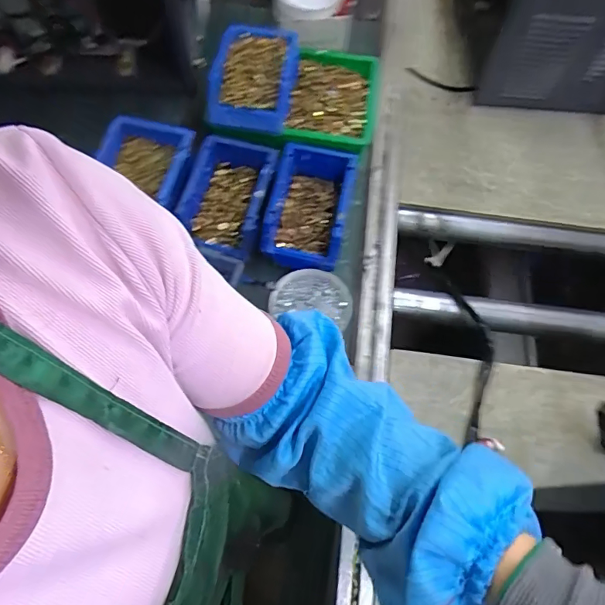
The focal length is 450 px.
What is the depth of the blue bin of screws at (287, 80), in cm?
65.7
